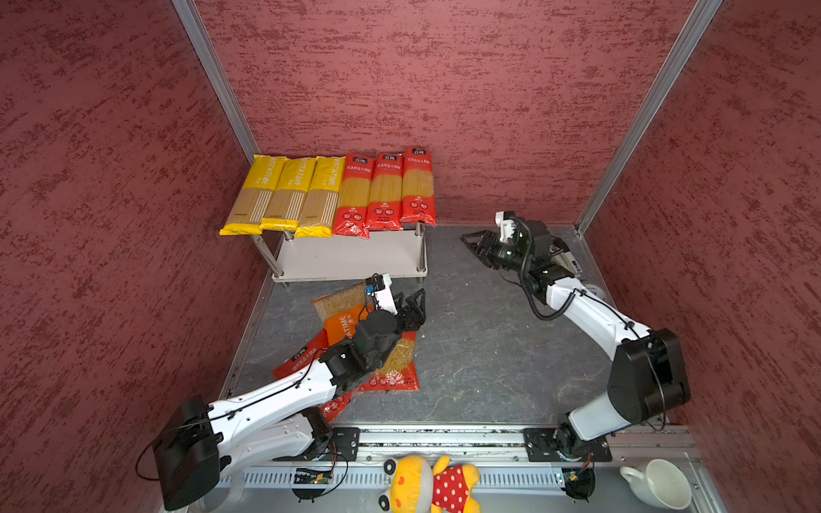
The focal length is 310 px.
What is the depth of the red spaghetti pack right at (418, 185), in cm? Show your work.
Edge pixels: (402, 185), (433, 185)
Actual size ≈ 8.3 cm
Size in the image = 433 - 402 = 31 px
Depth = focal length · actual size / size in the image = 310 · 8.3 / 31 = 83.0 cm
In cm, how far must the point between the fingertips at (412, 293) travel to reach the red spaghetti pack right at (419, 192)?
25.8
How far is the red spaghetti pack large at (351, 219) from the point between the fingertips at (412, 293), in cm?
23.2
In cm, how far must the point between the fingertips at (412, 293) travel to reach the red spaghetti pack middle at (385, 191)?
26.7
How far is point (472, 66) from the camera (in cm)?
81.1
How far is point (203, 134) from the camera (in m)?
0.794
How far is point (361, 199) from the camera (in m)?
0.775
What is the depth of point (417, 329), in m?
0.671
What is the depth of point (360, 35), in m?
0.757
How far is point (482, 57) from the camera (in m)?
0.795
